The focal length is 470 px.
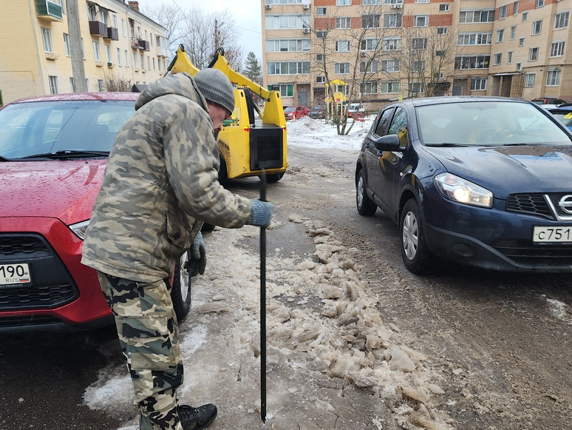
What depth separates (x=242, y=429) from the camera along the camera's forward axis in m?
2.35

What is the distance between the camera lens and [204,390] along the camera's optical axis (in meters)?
2.68

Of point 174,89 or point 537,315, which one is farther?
point 537,315

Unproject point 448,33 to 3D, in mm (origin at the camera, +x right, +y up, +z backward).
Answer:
(19080, 21202, -56311)

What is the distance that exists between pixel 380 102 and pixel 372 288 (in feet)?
182

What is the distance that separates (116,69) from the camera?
45.5 metres

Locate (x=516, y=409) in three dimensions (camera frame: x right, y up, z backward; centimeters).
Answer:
(124, -105, -253)

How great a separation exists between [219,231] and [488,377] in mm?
4148

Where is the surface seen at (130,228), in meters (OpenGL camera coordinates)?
(-0.61, -0.05, -1.83)

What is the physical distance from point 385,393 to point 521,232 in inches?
71.6

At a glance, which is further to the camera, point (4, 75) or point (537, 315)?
point (4, 75)

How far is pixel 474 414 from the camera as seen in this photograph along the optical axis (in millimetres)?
2488

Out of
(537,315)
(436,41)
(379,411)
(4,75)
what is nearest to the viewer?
(379,411)

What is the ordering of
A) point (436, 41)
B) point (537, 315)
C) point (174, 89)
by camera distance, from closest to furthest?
point (174, 89)
point (537, 315)
point (436, 41)

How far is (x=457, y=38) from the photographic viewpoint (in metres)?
58.0

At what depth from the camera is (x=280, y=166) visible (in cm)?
953

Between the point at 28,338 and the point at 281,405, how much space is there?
6.65ft

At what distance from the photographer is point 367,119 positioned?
122ft

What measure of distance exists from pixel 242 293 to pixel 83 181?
1.69m

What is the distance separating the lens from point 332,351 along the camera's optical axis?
3062mm

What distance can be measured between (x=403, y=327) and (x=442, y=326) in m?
0.30

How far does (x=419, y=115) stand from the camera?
5291 millimetres

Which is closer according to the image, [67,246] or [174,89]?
[174,89]
